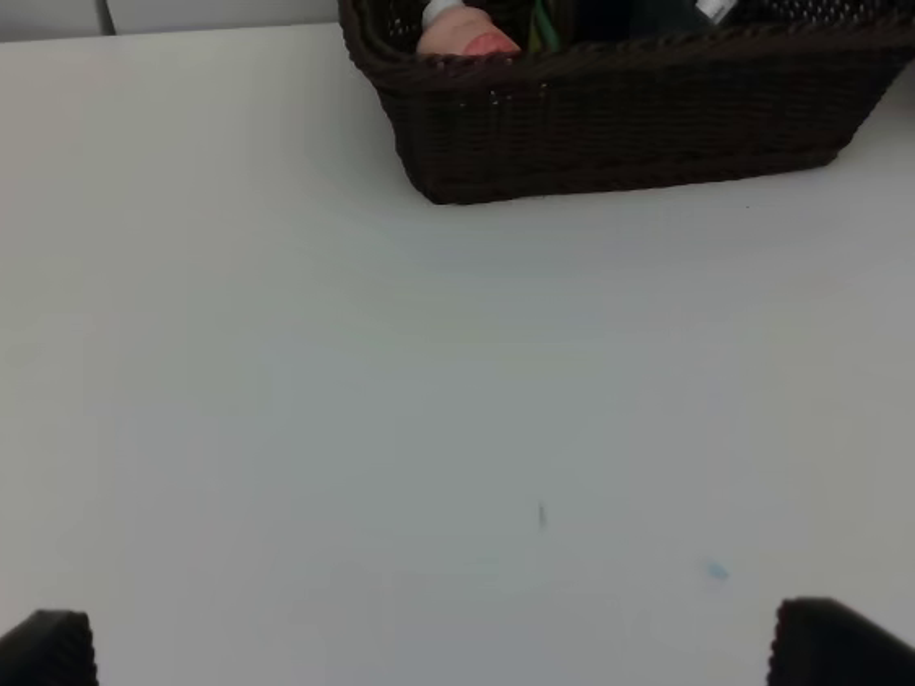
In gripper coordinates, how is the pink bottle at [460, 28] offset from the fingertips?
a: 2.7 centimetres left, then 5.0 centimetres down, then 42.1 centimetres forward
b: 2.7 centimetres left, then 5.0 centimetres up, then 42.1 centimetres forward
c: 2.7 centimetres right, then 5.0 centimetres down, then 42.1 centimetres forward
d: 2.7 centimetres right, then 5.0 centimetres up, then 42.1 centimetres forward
d
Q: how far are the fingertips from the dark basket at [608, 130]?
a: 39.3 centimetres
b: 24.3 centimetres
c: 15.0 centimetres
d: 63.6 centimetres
a
